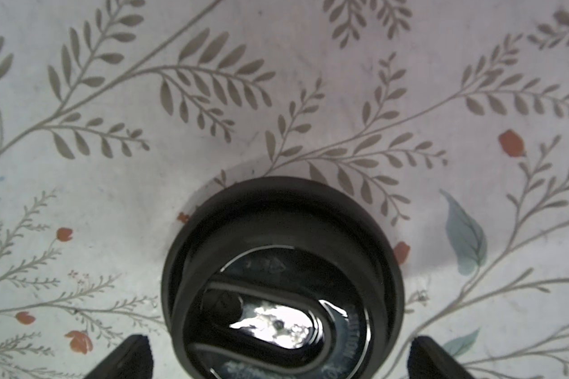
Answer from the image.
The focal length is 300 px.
Operator: Robot, how far forward along the gripper's axis is the black lid near (283, 292) from your fingertips, in cm?
Robot: Approx. 1.2 centimeters.
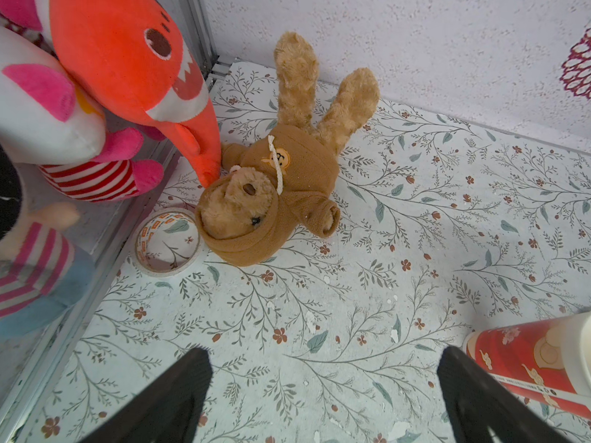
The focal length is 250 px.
Operator: Robot, how far forward along the gripper's axis is the fuzzy cloth bear near (269, 179) from your fingertips, in cm?
Robot: Approx. 21.9 centimeters.
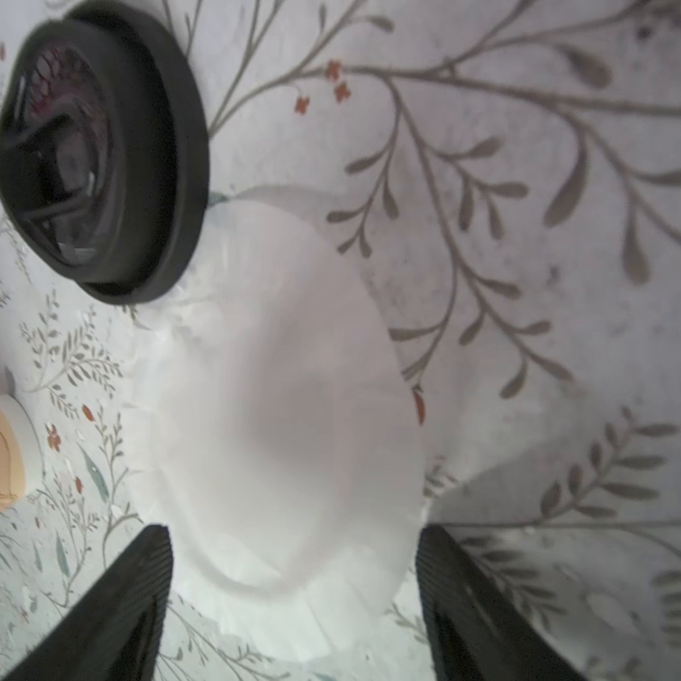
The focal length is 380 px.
Operator: Robot, how far forward along the gripper's axis is the glossy black plastic lid near (100, 148) from your fingertips, in cm?
Robot: Approx. 6.1 centimeters.
